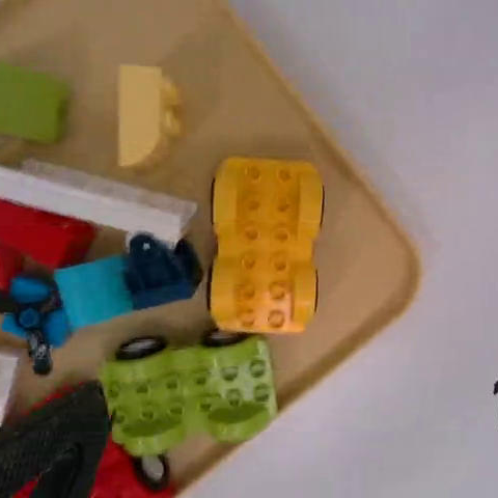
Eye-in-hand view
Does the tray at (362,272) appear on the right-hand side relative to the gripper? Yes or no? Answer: yes
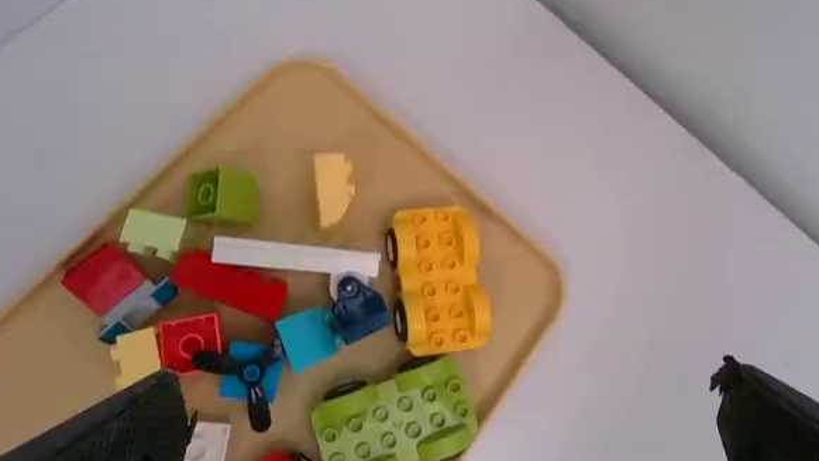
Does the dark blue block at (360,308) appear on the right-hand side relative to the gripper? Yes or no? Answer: no
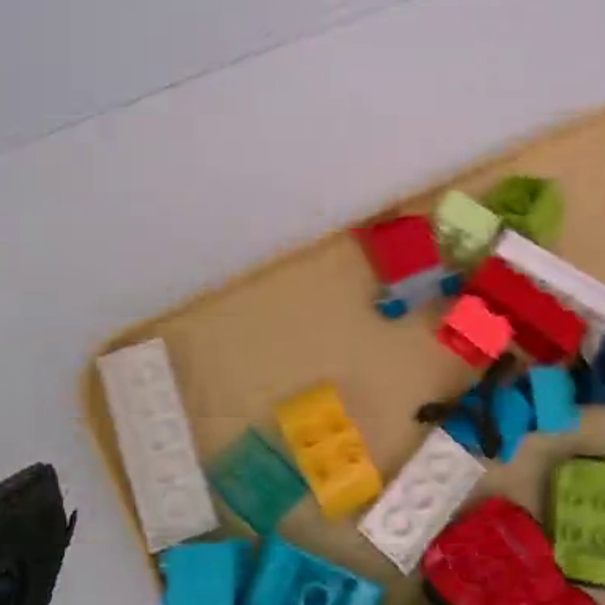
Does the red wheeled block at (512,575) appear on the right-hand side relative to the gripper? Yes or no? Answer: yes
